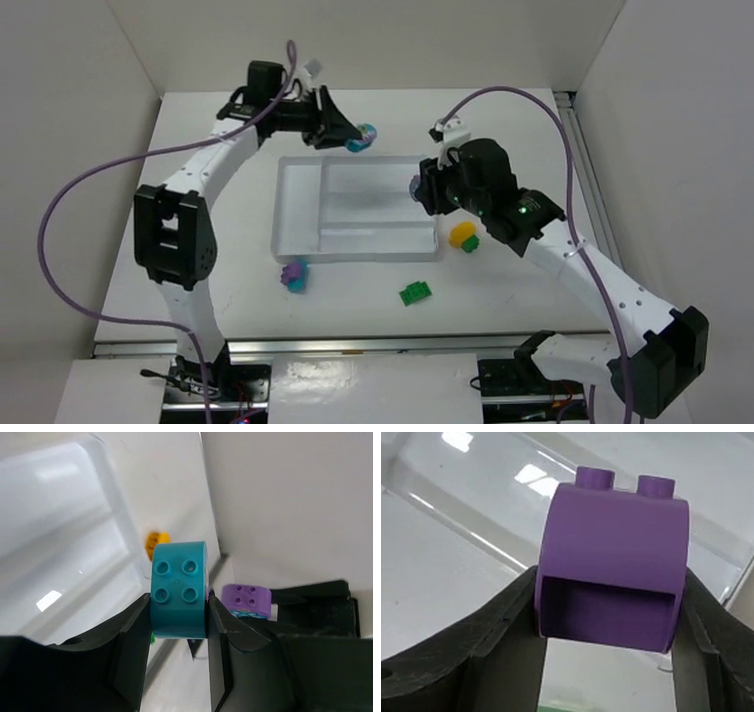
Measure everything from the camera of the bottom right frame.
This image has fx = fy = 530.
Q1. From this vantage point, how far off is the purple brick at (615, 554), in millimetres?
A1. 113 millimetres.

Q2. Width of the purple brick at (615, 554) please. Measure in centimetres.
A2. 3 centimetres.

